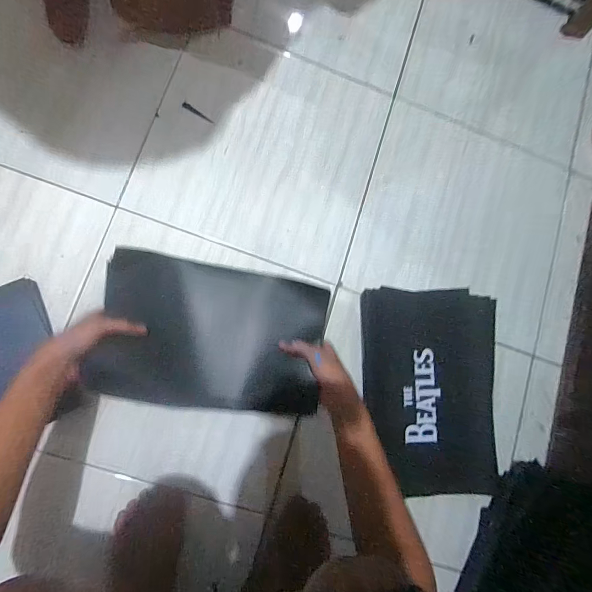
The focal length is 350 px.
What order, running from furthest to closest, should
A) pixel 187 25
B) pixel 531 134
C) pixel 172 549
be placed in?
pixel 531 134 > pixel 187 25 > pixel 172 549

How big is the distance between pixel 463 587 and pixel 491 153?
79.6 centimetres

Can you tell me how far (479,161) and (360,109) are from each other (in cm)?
25.7

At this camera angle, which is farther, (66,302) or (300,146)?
(300,146)

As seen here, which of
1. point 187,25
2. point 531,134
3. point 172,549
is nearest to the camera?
point 172,549

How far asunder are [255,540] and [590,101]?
1102mm

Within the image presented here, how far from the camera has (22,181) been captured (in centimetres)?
54.9

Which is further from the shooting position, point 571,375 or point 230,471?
point 571,375

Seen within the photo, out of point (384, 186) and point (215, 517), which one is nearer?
point (215, 517)

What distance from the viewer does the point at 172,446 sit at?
0.540 m

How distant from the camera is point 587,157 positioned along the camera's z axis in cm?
78.2

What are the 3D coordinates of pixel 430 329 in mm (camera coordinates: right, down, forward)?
(235, 61, 643)

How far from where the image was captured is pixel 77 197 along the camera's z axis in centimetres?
56.2

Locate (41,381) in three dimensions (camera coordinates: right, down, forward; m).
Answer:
(-0.289, 0.097, 0.376)

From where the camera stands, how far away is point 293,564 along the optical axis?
1.746 feet

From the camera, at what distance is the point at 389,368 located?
2.052 ft

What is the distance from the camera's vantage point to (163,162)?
1.992 ft

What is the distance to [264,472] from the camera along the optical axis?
567 mm

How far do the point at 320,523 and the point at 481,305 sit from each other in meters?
0.459

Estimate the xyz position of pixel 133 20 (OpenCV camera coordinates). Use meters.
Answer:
(-0.279, -0.470, 0.604)

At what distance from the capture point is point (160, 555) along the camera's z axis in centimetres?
49.7

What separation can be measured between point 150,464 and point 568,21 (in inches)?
47.53

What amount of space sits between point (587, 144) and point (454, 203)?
0.336 m
